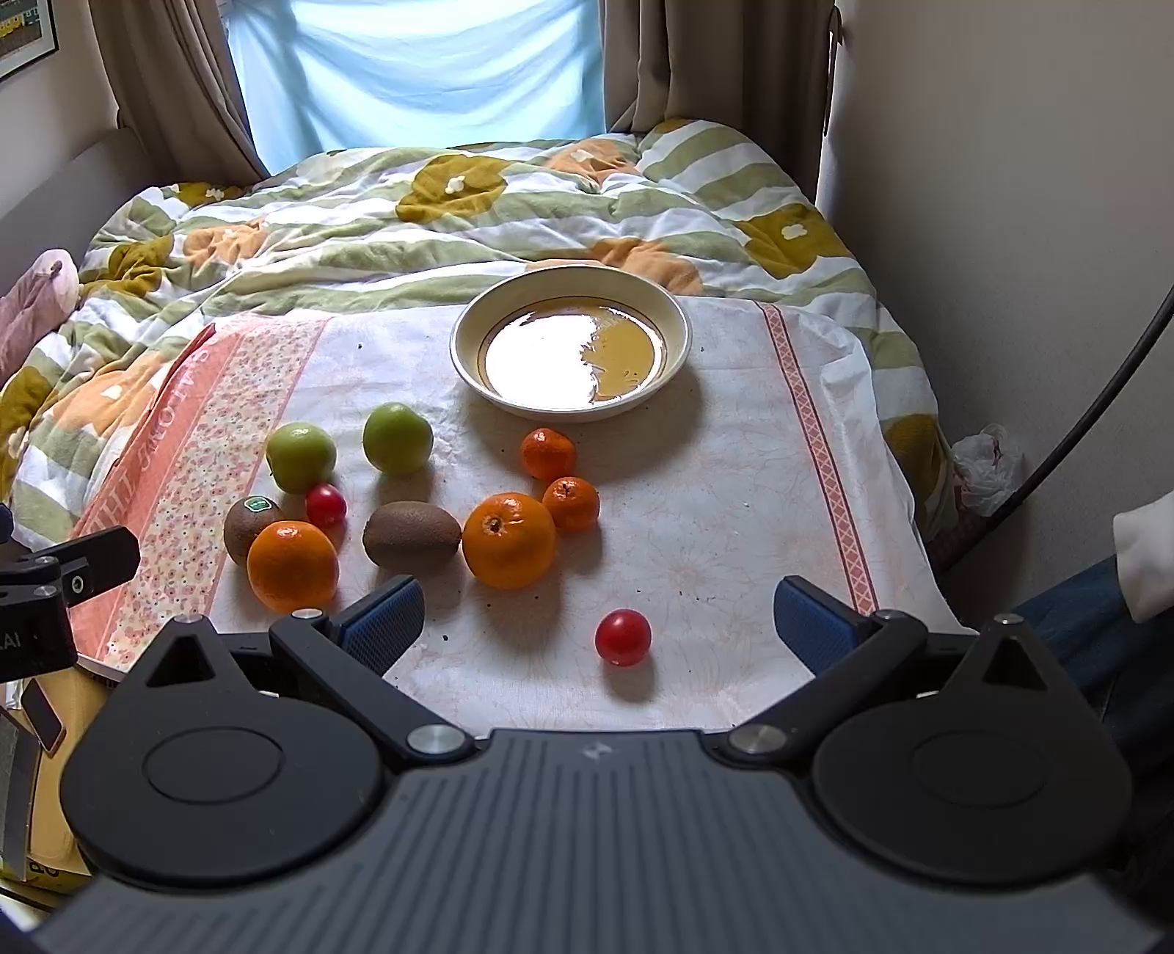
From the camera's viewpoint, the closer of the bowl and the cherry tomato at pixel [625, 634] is the cherry tomato.
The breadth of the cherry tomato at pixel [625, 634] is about 31 millimeters.
